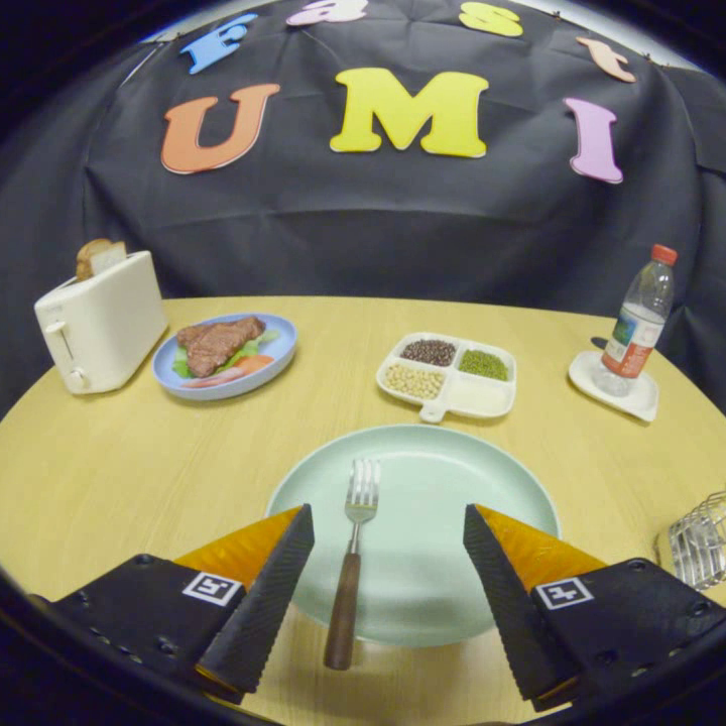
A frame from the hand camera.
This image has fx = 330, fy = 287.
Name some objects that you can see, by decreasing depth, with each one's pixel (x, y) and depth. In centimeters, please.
1. blue plate: [282, 348], 39.7 cm
2. white divided tray: [461, 393], 35.7 cm
3. cooked steak: [213, 346], 35.4 cm
4. plastic bottle: [645, 308], 30.4 cm
5. light green plate: [419, 586], 16.5 cm

